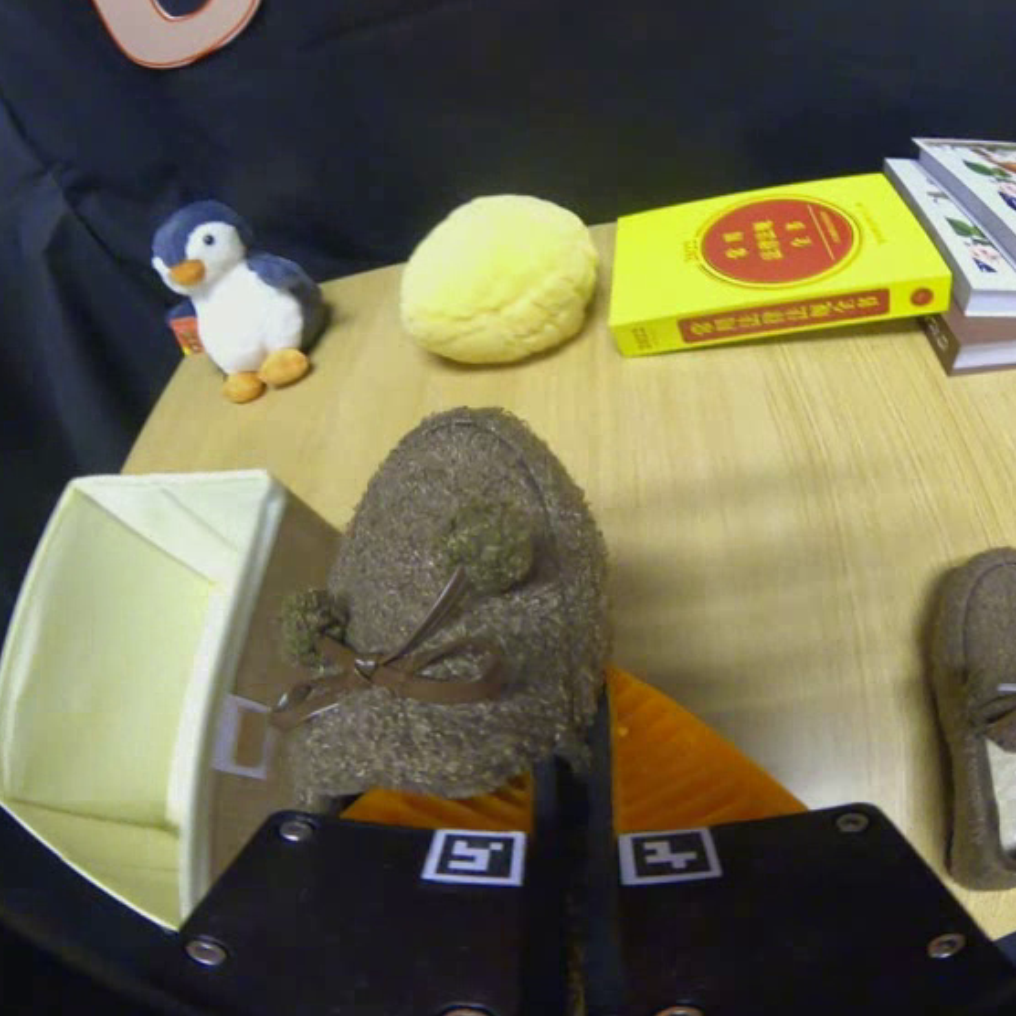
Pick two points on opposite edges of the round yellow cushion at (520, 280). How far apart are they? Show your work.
Actual span: about 16.1 cm
Endpoints: (399, 280), (598, 280)
Span in the image = 598 - 399 = 199 px
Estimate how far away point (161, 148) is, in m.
0.632
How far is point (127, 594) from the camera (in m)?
0.304
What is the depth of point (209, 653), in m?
0.180
